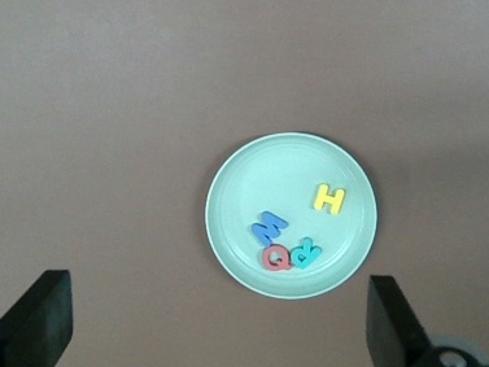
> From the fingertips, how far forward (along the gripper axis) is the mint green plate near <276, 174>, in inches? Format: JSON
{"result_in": 17.3}
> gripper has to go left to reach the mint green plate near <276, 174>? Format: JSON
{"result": false}
